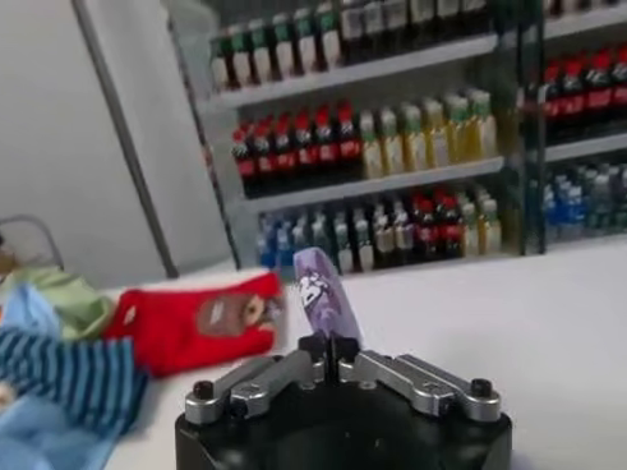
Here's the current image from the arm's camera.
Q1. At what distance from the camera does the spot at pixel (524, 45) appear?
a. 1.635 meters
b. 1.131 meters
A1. b

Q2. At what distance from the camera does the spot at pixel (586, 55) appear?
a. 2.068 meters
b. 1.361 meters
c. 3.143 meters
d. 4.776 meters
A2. b

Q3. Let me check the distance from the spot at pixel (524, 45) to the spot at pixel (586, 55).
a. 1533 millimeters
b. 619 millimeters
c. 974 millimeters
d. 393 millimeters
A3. d

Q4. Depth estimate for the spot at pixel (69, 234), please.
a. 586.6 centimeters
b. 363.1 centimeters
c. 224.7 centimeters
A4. c

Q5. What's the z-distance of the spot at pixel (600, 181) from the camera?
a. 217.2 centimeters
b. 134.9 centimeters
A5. b

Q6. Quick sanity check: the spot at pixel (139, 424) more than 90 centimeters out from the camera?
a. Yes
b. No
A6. b

